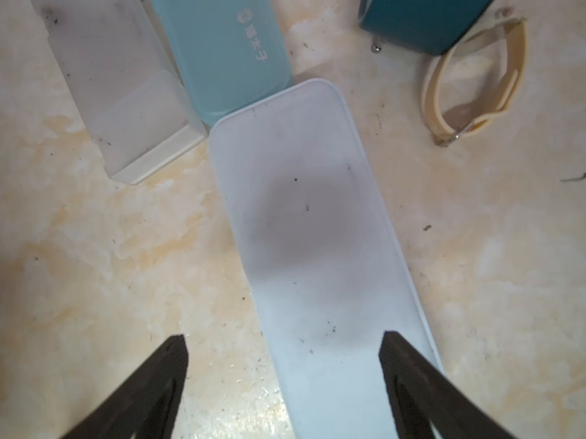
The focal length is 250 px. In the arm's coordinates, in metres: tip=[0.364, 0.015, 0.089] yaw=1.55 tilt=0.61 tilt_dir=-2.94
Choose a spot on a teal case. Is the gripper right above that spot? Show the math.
Teal case: pixel (227, 57)
Where the gripper would land: (294, 321)
Offset right in the picture: about -0.047 m
Offset up in the picture: about 0.162 m
Picture right, in the arm's axes = (cos(yaw), sin(yaw)) = (cos(1.55), sin(1.55)) = (0.021, 1.000)
Picture up, in the arm's axes = (-sin(yaw), cos(yaw)) = (-1.000, 0.021)
Move = offset right * picture right + offset up * picture up = -0.047 * (0.021, 1.000) + 0.162 * (-1.000, 0.021) = (-0.163, -0.044) m
New position = tip + move = (0.364, 0.015) + (-0.163, -0.044) = (0.201, -0.029) m
Distance to move = sqrt((-0.163)^2 + (-0.044)^2) = 0.169 m
Lined up (within 0.02 m)? 0.169 >= 0.02, so no
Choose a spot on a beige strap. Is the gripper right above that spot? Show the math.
Beige strap: pixel (474, 76)
Where the gripper would land: (294, 321)
Offset right in the picture: about 0.115 m
Offset up in the picture: about 0.141 m
Picture right, in the arm's axes = (cos(yaw), sin(yaw)) = (cos(1.55), sin(1.55)) = (0.021, 1.000)
Picture up, in the arm's axes = (-sin(yaw), cos(yaw)) = (-1.000, 0.021)
Move = offset right * picture right + offset up * picture up = 0.115 * (0.021, 1.000) + 0.141 * (-1.000, 0.021) = (-0.139, 0.118) m
New position = tip + move = (0.364, 0.015) + (-0.139, 0.118) = (0.225, 0.133) m
Distance to move = sqrt((-0.139)^2 + 0.118^2) = 0.182 m
Lined up (within 0.02 m)? 0.182 >= 0.02, so no
